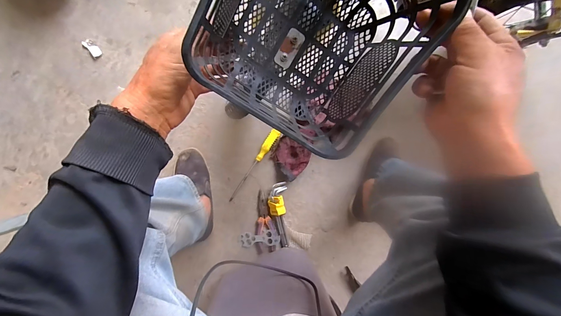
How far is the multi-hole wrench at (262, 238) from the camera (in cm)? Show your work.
Opposite edges: (240, 239), (279, 237)
Physical size across the line of sight ≈ 11.7 cm
Apparent size = sqrt((279 - 240)^2 + (239 - 237)^2) = 39 px
Focal length ≈ 240 px
Distance from the camera = focal length * physical size / apparent size = 240 * 11.7 / 39 = 72.0 cm
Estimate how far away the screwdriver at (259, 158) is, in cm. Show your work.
Opposite edges: (281, 133), (228, 200)
Physical size across the line of sight ≈ 25.3 cm
Apparent size = sqrt((281 - 228)^2 + (200 - 133)^2) = 85 px
Distance from the camera = focal length * physical size / apparent size = 240 * 25.3 / 85 = 71.4 cm
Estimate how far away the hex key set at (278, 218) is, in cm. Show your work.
Opposite edges: (279, 182), (281, 247)
Physical size across the line of sight ≈ 19.4 cm
Apparent size = sqrt((281 - 279)^2 + (247 - 182)^2) = 65 px
Distance from the camera = focal length * physical size / apparent size = 240 * 19.4 / 65 = 71.6 cm
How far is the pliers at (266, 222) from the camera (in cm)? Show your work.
Opposite edges: (259, 189), (263, 253)
Physical size across the line of sight ≈ 19.1 cm
Apparent size = sqrt((263 - 259)^2 + (253 - 189)^2) = 64 px
Distance from the camera = focal length * physical size / apparent size = 240 * 19.1 / 64 = 71.6 cm
